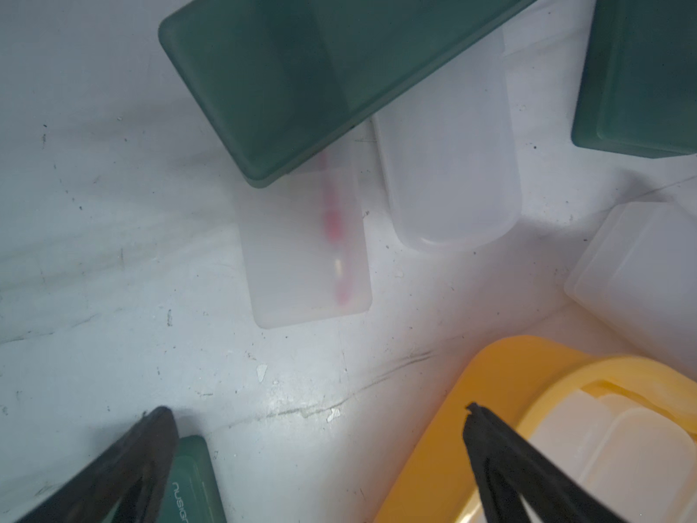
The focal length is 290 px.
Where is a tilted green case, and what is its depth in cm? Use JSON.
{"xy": [321, 82], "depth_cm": 12.8}
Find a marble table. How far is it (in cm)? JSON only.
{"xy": [49, 272], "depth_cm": 17.4}
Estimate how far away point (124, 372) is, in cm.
18.3
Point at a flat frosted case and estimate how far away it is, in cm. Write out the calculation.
Pixel: (306, 254)
Edges: (241, 243), (363, 223)
Size in the image = √((363 − 241)² + (243 − 223)²) = 124 px
Physical size ≈ 7.6 cm
Depth = focal length × physical size ÷ size in the image = 290 × 7.6 ÷ 124 = 17.8 cm
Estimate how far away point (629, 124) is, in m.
0.164
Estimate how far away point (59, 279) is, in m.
0.175
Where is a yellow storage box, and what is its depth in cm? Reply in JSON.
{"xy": [502, 363], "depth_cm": 16.0}
